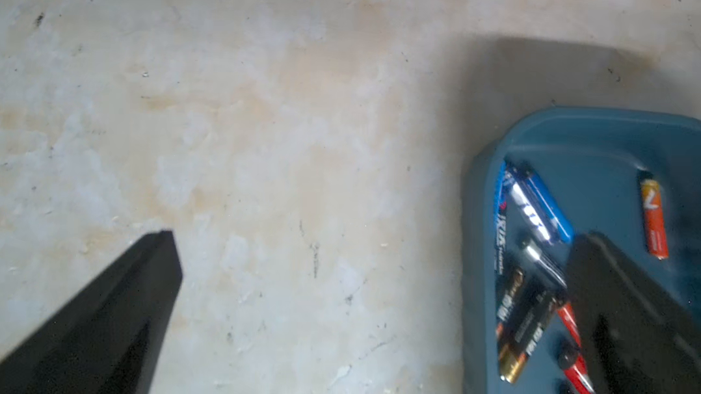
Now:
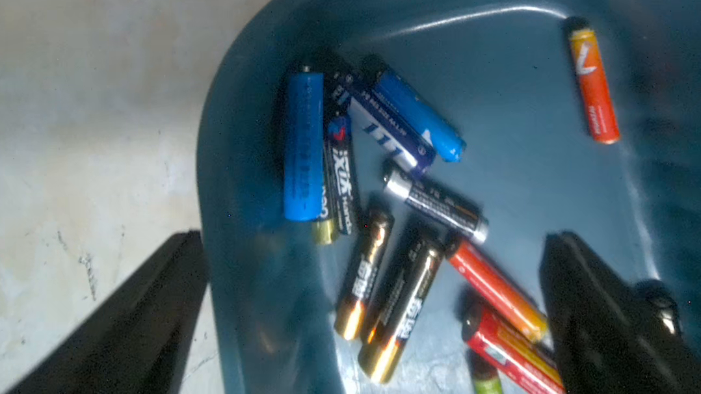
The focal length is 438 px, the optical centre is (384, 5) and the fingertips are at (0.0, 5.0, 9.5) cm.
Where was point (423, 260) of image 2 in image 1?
[547, 303]
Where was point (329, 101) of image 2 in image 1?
[502, 181]
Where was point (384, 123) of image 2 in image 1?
[533, 205]
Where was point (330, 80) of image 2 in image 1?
[505, 169]
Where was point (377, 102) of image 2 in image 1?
[528, 190]
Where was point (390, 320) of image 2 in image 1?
[522, 340]
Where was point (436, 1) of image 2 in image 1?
[567, 139]
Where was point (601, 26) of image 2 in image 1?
[661, 180]
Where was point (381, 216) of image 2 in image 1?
[519, 267]
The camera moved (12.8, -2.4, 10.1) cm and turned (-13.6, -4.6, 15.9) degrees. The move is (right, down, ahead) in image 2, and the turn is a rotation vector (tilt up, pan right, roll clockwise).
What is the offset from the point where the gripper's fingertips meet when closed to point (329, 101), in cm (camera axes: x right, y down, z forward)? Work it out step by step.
Same point in image 1: (502, 181)
Lens distortion: small
Corrected for the turn = (502, 181) rotated by (13.6, 4.6, -15.9) degrees = (562, 31)
Disparity in x = 562 − 329 = 233 px
Pixels from centre = 562 − 384 = 178 px
Depth = (focal length × move right − pixels from centre × move ahead) ÷ disparity = (438 × 12.8 − 178 × 10.1) ÷ 233 = (5606.4 − 1797.8) ÷ 233 = 3808.6 ÷ 233 = 16.3 cm
Right of the camera ≈ -2.1 cm
Down from the camera ≈ 3.3 cm
From the fingertips = (right, down, depth) − fingertips = (-2.1, 3.3, 16.3) − (0.0, 5.0, 9.5) = (-2.1, -1.7, 6.8) cm
Between the fingers? no
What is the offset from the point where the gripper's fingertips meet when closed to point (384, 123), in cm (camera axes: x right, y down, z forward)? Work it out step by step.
Same point in image 1: (533, 205)
Lens distortion: small
Corrected for the turn = (533, 205) rotated by (13.6, 4.6, -15.9) degrees = (596, 45)
Disparity in x = 596 − 384 = 212 px
Pixels from centre = 596 − 384 = 212 px
Depth = (focal length × move right − pixels from centre × move ahead) ÷ disparity = (438 × 12.8 − 212 × 10.1) ÷ 212 = (5606.4 − 2141.2) ÷ 212 = 3465.2 ÷ 212 = 16.3 cm
Right of the camera ≈ 0.0 cm
Down from the camera ≈ 4.1 cm
From the fingertips = (right, down, depth) − fingertips = (0.0, 4.1, 16.3) − (0.0, 5.0, 9.5) = (0.0, -0.9, 6.8) cm
Between the fingers? no
